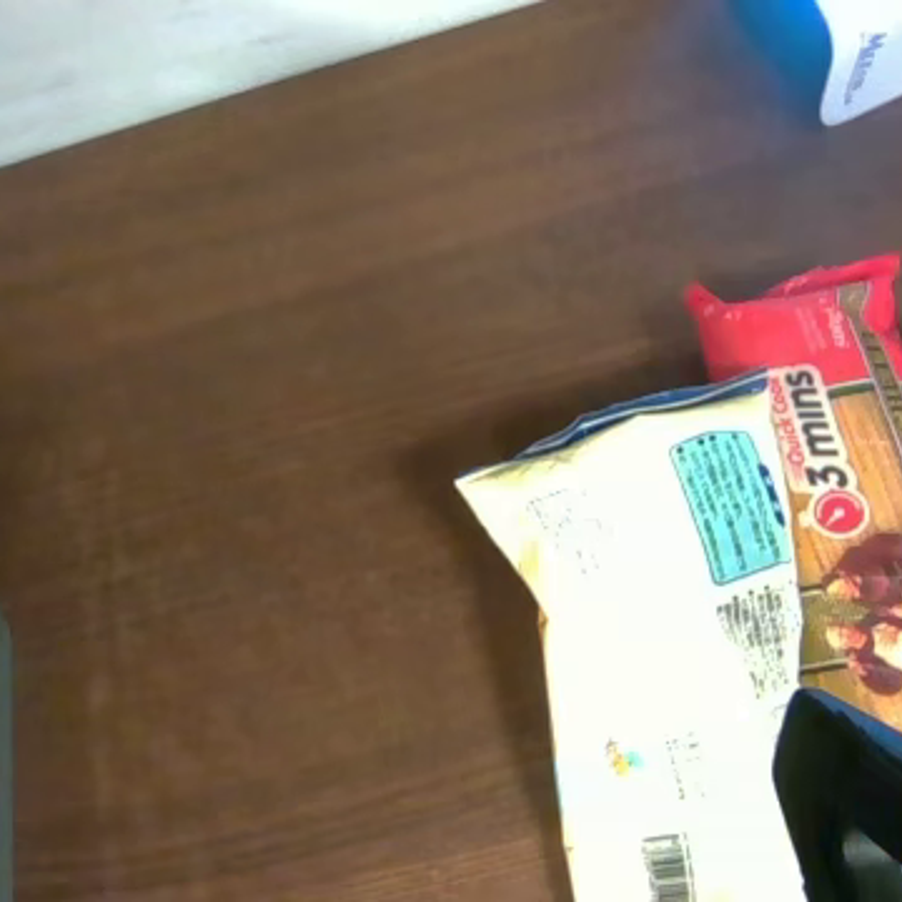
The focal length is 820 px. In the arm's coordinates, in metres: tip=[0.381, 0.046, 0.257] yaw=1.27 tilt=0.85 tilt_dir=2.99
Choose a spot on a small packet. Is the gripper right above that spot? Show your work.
Small packet: pixel (632, 512)
Going straight down, the gripper lands at: (484, 770)
Gap right in the image ≈ 0.064 m
Gap up in the image ≈ 0.096 m
Image right, in the arm's axes = (cos(yaw), sin(yaw)) = (cos(1.27), sin(1.27)) = (0.296, 0.955)
Image up, in the arm's axes = (-sin(yaw), cos(yaw)) = (-0.955, 0.296)
Move = gap right × image right + gap up × image up = 0.064 × (0.296, 0.955) + 0.096 × (-0.955, 0.296) = (-0.073, 0.090) m
Target = tip + move = (0.381, 0.046) + (-0.073, 0.090) = (0.308, 0.136) m
Distance to move = √((-0.073)² + 0.090²) = 0.116 m
Lined up (within 0.02 m)? 0.116 ≥ 0.02, so no
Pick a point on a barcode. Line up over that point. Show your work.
Barcode: pixel (665, 848)
Going straight down, the gripper lands at: (484, 770)
Gap right in the image ≈ 0.067 m
Gap up in the image ≈ -0.027 m
Image right, in the arm's axes = (cos(yaw), sin(yaw)) = (cos(1.27), sin(1.27)) = (0.296, 0.955)
Image up, in the arm's axes = (-sin(yaw), cos(yaw)) = (-0.955, 0.296)
Move = gap right × image right + gap up × image up = 0.067 × (0.296, 0.955) + (-0.027) × (-0.955, 0.296) = (0.046, 0.056) m
Target = tip + move = (0.381, 0.046) + (0.046, 0.056) = (0.427, 0.102) m
Distance to move = √(0.046² + 0.056²) = 0.072 m
Already lined up (within 0.02 m)? 0.072 ≥ 0.02, so no
